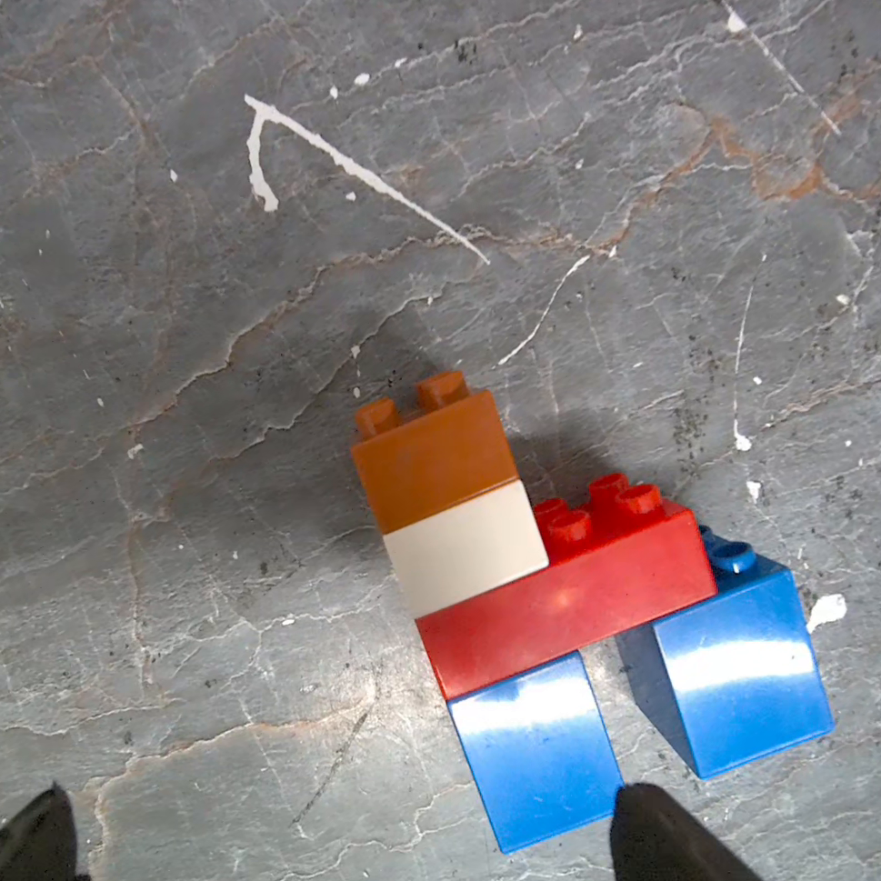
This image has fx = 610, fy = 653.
* **the white brick at pixel (465, 546) length estimate (centimeters):** 3.1
* **width of the white brick at pixel (465, 546) in scene (centimeters):** 1.8
* **estimated 3D distance, the long red brick at pixel (568, 599) to the brown brick at pixel (430, 448) (centimeters):** 4.3
